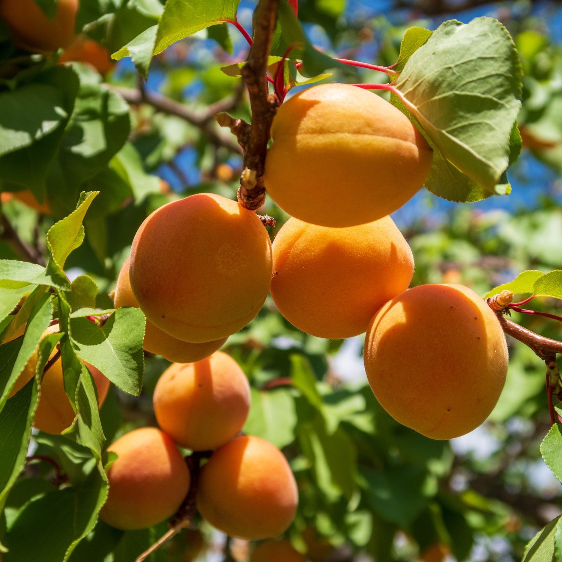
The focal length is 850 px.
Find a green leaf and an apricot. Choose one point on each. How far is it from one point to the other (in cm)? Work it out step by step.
Green leaf: pixel (465, 101), depth ≈ 26.9 cm
Apricot: pixel (343, 156), depth ≈ 26.0 cm
Gap in the image plane ≈ 4.4 cm
Depth gap = 26.9 - 26.0 = 0.9 cm
Total distance = √(gap in the image plane² + depth gap²) = √(4.4² + 0.9²) = 4.5 cm
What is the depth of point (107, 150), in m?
0.402
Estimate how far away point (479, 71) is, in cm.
27.0
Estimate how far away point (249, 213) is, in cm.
29.1
